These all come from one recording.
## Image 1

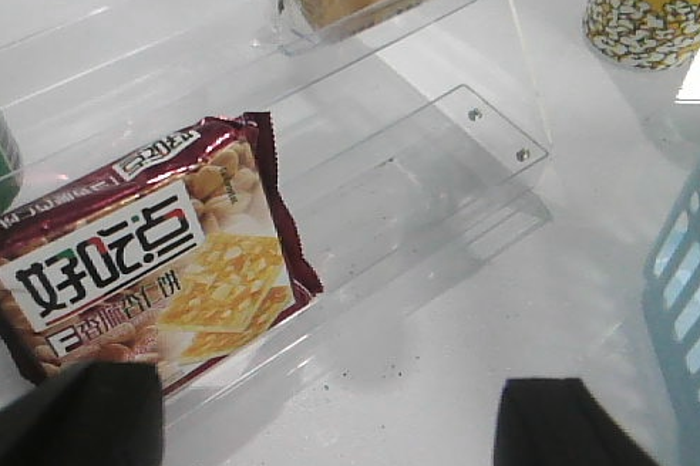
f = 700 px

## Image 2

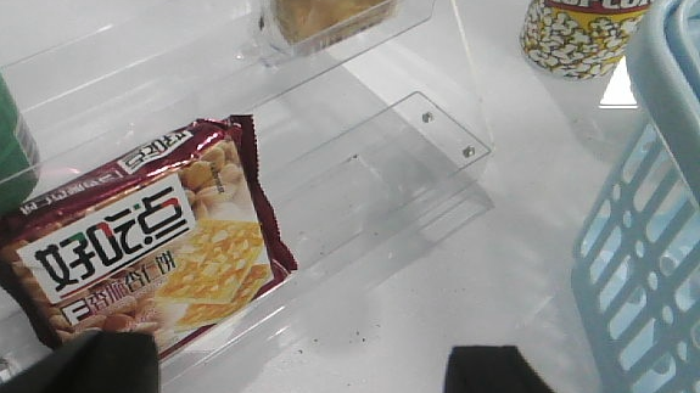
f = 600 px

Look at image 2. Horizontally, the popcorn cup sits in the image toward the right.
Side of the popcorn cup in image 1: right.
